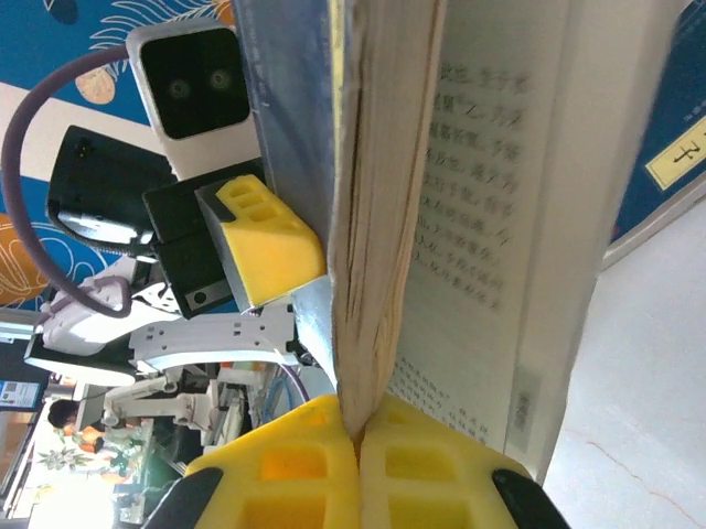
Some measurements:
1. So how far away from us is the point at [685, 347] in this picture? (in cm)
27.8
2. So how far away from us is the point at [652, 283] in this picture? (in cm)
30.4
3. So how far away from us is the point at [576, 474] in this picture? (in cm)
32.6
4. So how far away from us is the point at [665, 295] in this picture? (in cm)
29.5
